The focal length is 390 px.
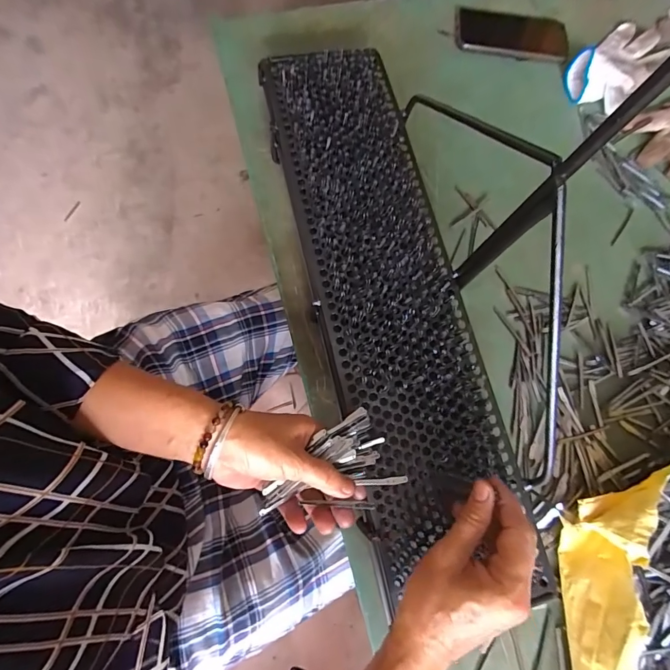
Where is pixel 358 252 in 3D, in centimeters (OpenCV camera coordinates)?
(2.3, -8.3, 39.2)

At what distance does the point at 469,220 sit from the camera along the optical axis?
19.67 inches

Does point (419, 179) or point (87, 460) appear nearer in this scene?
point (87, 460)

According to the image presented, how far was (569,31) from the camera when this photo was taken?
607 mm

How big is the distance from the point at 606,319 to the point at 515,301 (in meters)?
0.12

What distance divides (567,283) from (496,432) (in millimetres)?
243

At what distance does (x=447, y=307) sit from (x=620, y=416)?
256 millimetres

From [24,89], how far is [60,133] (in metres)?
0.24

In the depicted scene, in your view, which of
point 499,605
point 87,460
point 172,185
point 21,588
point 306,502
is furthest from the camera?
point 172,185

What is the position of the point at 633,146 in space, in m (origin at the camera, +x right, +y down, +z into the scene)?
(0.423, -0.268, 0.553)

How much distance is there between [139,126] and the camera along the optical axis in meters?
1.21

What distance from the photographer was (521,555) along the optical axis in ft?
0.84

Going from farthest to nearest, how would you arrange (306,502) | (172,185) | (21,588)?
1. (172,185)
2. (306,502)
3. (21,588)

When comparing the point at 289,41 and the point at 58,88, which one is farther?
the point at 58,88

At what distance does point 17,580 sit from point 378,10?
752 millimetres

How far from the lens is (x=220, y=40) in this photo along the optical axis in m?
0.54

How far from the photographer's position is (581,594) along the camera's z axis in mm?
373

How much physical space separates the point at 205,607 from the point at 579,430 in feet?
1.43

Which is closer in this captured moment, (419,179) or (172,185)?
(419,179)

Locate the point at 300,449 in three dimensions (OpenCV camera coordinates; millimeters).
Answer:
(-27, 89, 305)

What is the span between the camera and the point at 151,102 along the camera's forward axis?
129.0cm

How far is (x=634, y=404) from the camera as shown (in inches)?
17.79

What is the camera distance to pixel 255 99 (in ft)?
1.71
